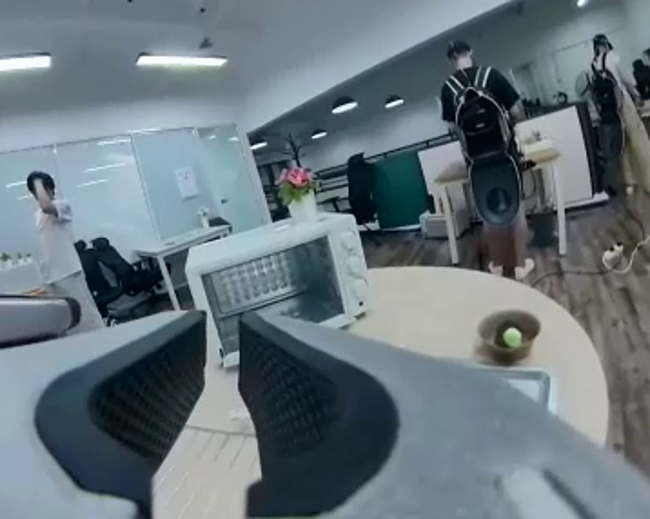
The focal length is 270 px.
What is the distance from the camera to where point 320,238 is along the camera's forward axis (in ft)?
2.356

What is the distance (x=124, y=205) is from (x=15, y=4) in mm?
2930

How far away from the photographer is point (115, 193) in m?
2.894

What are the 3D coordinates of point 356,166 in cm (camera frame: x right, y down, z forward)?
(46.0, -119.9, 360.1)

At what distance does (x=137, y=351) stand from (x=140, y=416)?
0.019 metres

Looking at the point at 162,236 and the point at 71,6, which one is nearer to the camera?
the point at 71,6

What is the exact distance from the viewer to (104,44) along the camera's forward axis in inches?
78.95

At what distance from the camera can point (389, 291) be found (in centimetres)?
87.3

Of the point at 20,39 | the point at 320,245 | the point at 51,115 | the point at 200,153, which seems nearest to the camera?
the point at 320,245

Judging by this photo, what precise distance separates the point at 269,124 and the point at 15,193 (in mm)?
4074

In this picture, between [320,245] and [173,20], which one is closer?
[320,245]

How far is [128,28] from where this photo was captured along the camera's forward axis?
76.11 inches

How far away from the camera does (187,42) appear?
2816 mm

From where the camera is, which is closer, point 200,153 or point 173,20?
point 173,20

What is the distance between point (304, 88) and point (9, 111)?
4290 millimetres

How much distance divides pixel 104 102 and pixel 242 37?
2.426 m

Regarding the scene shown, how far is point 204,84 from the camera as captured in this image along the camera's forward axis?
375.6 cm

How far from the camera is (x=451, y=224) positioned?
2.449m

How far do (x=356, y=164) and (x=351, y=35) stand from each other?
1684 millimetres

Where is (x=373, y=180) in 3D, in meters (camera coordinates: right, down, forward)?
(0.643, -0.973, 3.540)

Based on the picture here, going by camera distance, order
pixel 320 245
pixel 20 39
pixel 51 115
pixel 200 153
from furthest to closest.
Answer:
pixel 200 153 → pixel 51 115 → pixel 20 39 → pixel 320 245

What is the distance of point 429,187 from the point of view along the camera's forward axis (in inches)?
126.90

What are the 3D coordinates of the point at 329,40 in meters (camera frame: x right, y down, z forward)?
(0.260, -2.807, 2.982)
